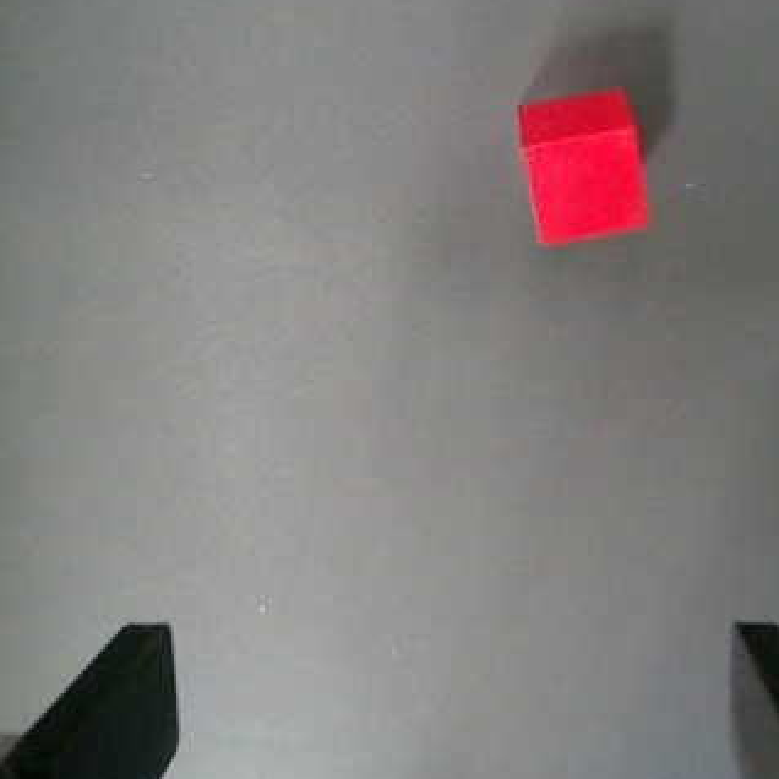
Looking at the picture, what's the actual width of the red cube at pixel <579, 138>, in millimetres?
That'd be about 34 millimetres.

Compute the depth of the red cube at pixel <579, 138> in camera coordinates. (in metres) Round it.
Roughly 0.28 metres.

